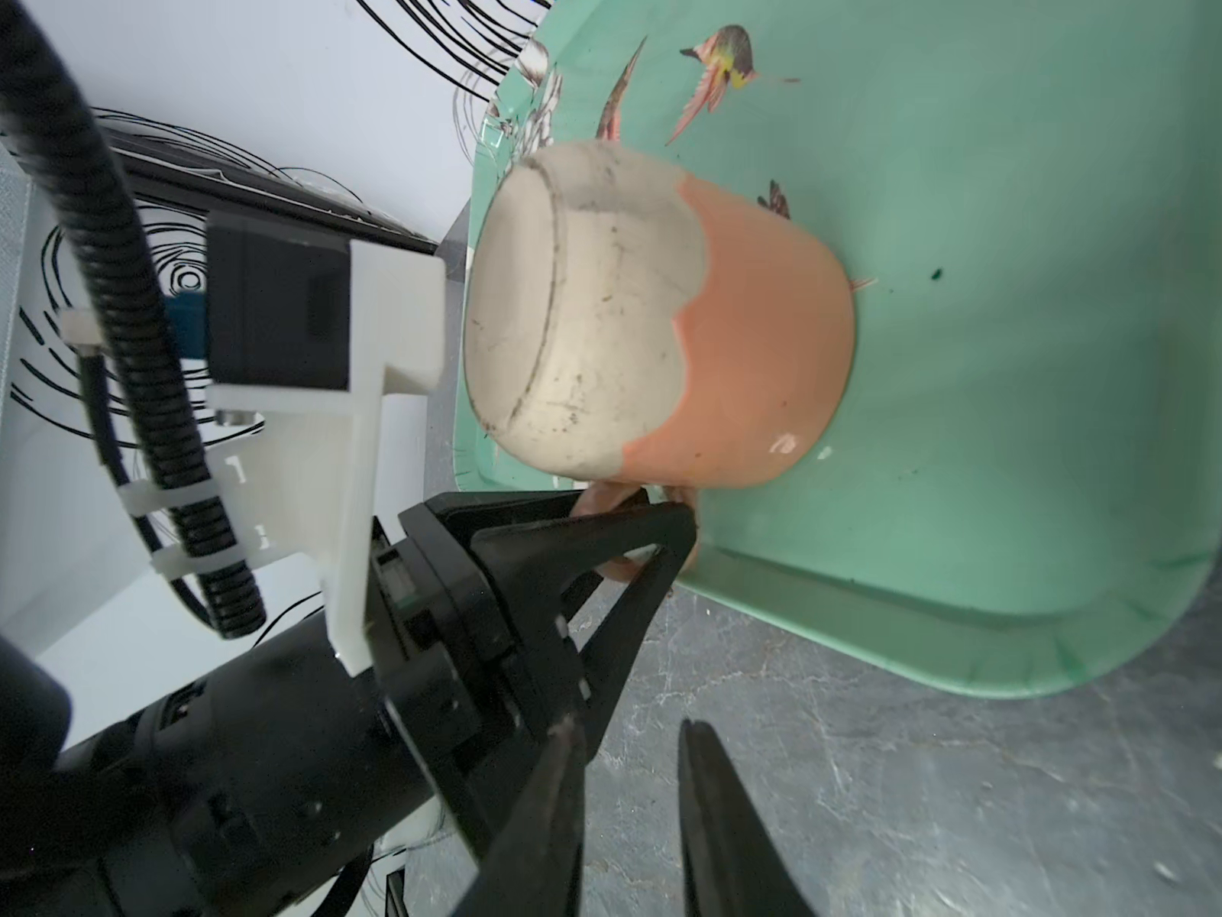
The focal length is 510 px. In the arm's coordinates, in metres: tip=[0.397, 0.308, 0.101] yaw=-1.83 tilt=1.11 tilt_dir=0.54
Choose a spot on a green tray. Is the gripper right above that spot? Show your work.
Green tray: at (1015, 154)
Spot straight below the gripper: (894, 691)
Error right in the image ≈ 0.049 m
Error up in the image ≈ 0.125 m
Image right, in the arm's axes = (cos(yaw), sin(yaw)) = (cos(-1.83), sin(-1.83)) = (-0.256, -0.967)
Image up, in the arm's axes = (-sin(yaw), cos(yaw)) = (0.967, -0.256)
Move = error right × image right + error up × image up = 0.049 × (-0.256, -0.967) + 0.125 × (0.967, -0.256) = (0.108, -0.079) m
New position = tip + move = (0.397, 0.308) + (0.108, -0.079) = (0.505, 0.229) m
Distance to move = √(0.108² + (-0.079)²) = 0.134 m
Lined up (within 0.02 m)? 0.134 ≥ 0.02, so no
